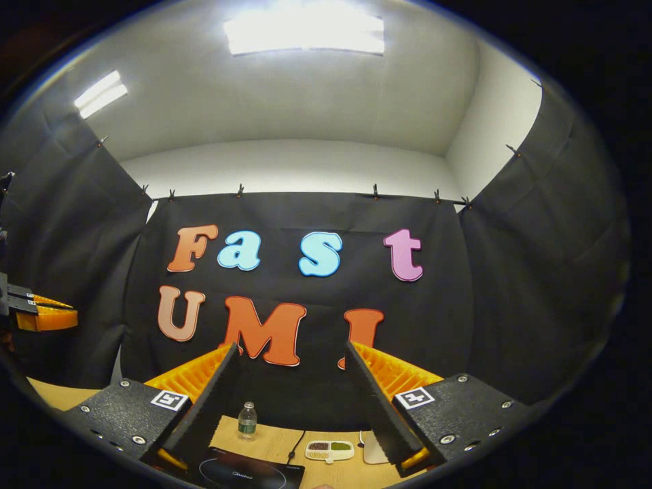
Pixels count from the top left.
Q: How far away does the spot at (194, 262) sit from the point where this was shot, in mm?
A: 904 mm.
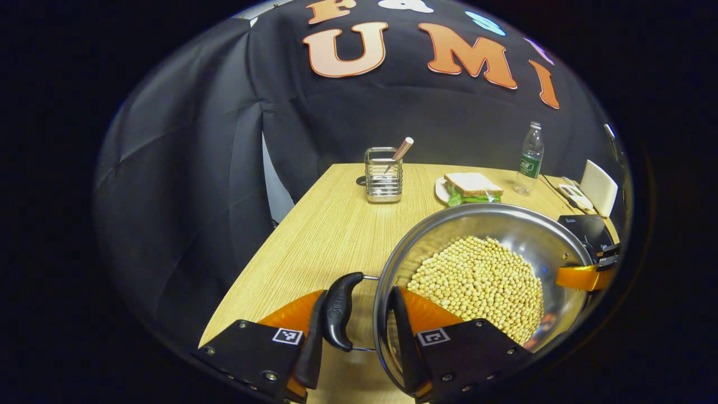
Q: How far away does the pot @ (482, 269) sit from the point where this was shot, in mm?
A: 155 mm.
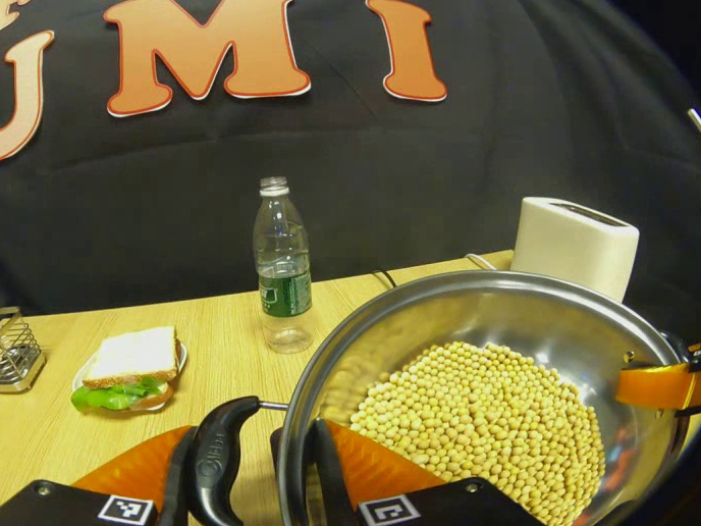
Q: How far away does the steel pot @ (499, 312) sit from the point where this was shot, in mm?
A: 231 mm.
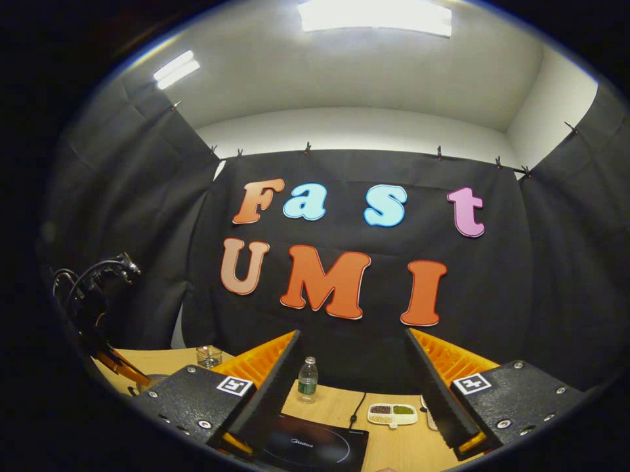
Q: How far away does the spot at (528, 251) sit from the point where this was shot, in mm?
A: 557 mm.
